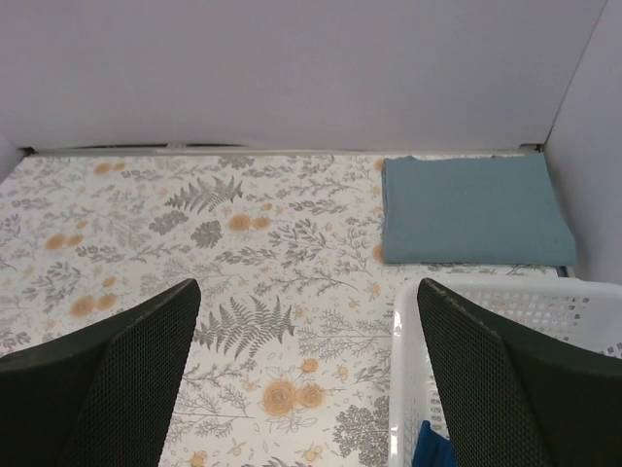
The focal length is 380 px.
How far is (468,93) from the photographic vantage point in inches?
25.59

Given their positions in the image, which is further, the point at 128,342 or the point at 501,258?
the point at 501,258

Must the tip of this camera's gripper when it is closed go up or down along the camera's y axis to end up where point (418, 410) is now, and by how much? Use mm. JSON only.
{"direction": "down", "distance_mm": 180}

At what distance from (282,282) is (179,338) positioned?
0.47m

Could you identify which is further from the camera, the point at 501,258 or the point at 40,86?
the point at 40,86

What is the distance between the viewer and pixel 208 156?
0.81 meters

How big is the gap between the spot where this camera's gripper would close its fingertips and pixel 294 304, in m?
0.42

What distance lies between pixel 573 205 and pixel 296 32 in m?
0.52

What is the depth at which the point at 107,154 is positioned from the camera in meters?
0.87

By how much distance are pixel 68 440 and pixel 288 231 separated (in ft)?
1.92

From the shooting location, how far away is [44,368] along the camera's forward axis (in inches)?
2.54

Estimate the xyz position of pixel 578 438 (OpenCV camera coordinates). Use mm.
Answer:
(43, 32, 61)

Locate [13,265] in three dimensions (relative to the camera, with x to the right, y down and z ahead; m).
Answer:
(-0.546, 0.050, 0.691)

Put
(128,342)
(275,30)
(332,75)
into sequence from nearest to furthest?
(128,342)
(275,30)
(332,75)

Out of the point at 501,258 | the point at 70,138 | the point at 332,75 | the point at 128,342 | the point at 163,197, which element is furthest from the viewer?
the point at 70,138

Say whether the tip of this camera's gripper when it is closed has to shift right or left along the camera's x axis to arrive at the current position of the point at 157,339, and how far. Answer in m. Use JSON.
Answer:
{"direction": "left", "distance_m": 0.042}

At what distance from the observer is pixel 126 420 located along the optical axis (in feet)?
0.30

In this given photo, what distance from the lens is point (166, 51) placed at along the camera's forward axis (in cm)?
68.0

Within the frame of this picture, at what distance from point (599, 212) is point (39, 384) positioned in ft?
2.09

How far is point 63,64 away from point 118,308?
0.51 m

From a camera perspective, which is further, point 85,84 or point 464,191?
point 85,84

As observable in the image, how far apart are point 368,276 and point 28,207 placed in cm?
71.8

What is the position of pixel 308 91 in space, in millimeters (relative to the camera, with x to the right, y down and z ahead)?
(-5, -267, 697)

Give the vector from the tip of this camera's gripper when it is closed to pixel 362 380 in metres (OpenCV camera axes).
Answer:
(0.066, 0.163, 0.336)

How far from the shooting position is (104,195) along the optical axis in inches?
30.63

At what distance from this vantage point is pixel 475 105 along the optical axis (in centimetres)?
66.4

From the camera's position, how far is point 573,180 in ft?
1.94
